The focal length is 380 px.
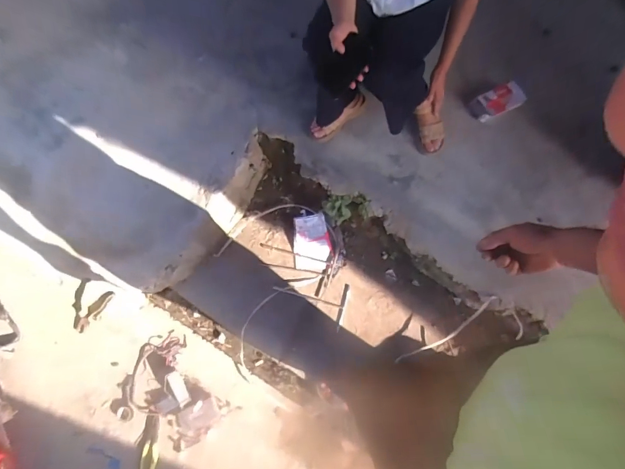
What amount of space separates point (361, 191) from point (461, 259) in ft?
1.407

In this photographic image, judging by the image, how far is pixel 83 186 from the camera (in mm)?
1474

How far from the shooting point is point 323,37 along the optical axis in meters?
1.012

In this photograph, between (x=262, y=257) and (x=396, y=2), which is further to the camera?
(x=262, y=257)

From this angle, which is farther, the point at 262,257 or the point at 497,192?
the point at 262,257

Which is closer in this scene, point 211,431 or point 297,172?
point 211,431

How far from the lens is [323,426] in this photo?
126.1cm

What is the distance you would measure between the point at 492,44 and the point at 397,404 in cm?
148.5

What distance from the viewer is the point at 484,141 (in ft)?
4.550

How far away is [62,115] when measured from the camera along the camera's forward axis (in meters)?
1.566

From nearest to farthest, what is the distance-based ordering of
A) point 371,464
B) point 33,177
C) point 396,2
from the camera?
point 396,2, point 371,464, point 33,177

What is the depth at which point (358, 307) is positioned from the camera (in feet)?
4.621

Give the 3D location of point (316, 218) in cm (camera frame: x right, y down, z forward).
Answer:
(1.7, -6.3, 154.0)

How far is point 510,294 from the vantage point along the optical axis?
1296mm

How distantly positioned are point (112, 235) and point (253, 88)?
78.2cm

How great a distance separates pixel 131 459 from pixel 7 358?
580 mm

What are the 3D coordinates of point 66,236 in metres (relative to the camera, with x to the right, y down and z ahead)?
(-0.921, 0.008, 1.416)

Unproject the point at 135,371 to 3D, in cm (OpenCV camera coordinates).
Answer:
(-63.2, 48.8, 133.1)

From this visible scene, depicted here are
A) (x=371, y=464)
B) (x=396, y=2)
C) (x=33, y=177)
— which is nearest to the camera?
(x=396, y=2)

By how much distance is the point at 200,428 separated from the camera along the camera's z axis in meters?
1.265

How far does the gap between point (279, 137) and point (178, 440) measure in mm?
1136

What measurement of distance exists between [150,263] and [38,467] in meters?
0.740

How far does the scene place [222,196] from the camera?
4.600 feet
